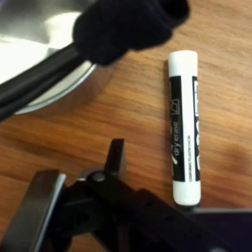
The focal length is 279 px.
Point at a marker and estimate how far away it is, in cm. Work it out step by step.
Pixel: (185, 122)
Edges: (171, 129), (199, 128)
Size in pixels = sqrt((199 - 171)^2 + (129 - 128)^2) = 28 px
Actual size: about 1.8 cm
Distance = focal length * actual size / size in pixels = 279 * 1.8 / 28 = 17.9 cm
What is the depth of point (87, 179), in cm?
11.2
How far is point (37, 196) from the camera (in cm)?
10.0
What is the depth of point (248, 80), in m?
0.203
